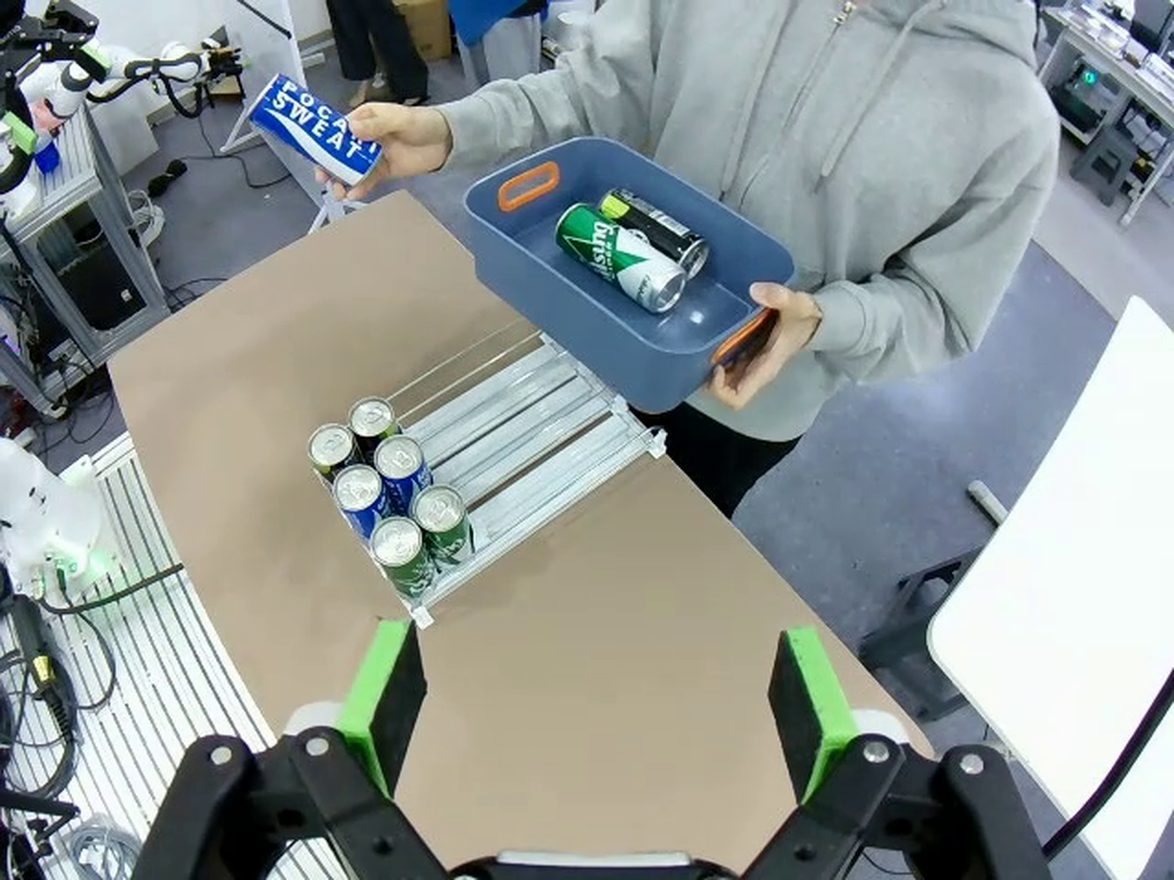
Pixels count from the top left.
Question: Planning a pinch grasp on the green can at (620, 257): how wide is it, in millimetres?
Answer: ~57 mm

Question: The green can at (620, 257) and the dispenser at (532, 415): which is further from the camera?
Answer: The dispenser

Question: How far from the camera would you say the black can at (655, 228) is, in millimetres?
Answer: ~613 mm

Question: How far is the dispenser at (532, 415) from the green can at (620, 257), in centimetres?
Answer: ~31.0 cm

